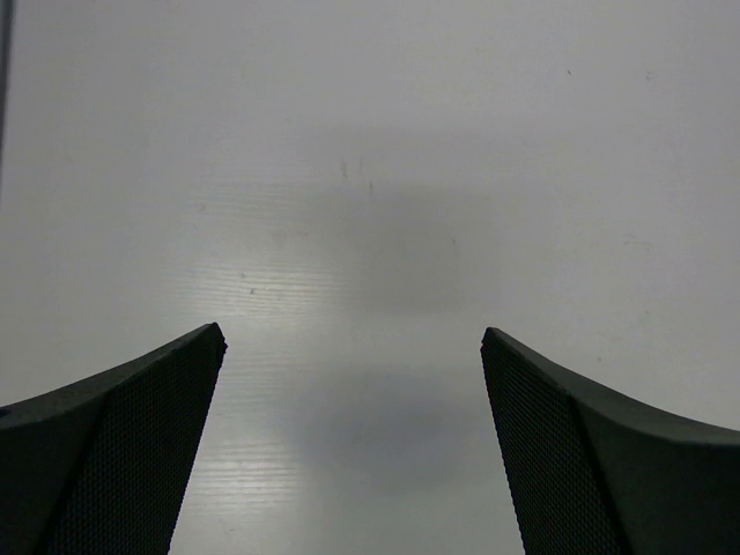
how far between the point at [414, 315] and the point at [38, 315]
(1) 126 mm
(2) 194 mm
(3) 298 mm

(3)

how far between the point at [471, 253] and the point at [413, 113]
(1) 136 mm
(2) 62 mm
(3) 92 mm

(1)

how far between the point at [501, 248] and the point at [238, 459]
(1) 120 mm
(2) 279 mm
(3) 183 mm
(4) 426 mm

(2)

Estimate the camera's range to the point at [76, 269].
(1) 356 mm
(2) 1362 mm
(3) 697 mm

(1)

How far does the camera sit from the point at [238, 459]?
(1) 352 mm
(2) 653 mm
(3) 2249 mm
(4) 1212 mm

(1)

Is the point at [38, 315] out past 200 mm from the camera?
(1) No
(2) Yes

(2)

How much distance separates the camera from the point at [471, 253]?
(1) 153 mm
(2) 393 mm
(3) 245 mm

(2)

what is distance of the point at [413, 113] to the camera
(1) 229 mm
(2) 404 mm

(2)

